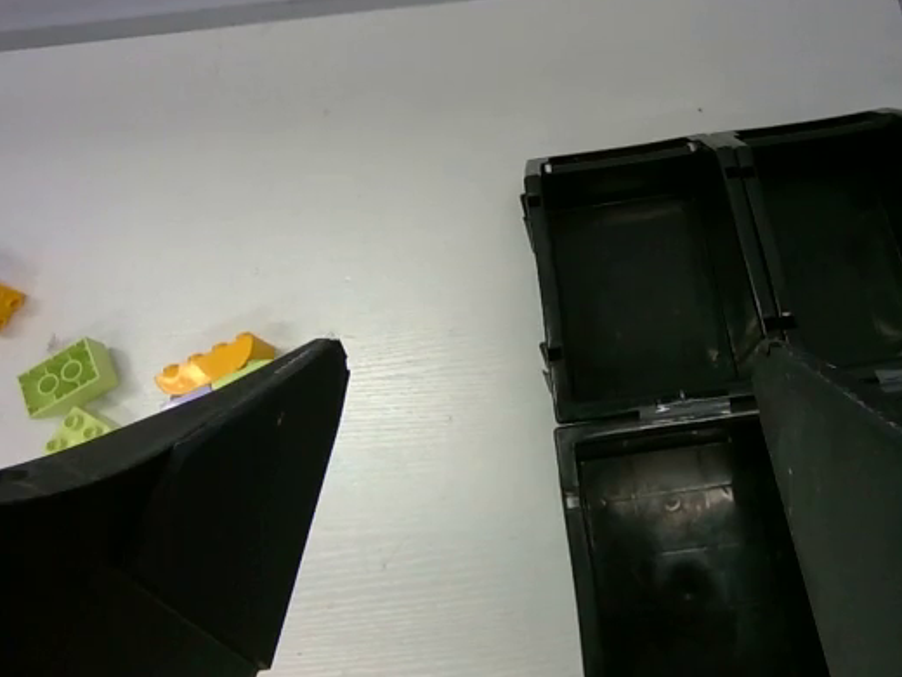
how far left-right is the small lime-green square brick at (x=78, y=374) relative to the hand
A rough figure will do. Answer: 29 cm left, approximately.
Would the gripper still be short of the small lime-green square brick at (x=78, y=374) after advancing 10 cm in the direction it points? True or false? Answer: True.
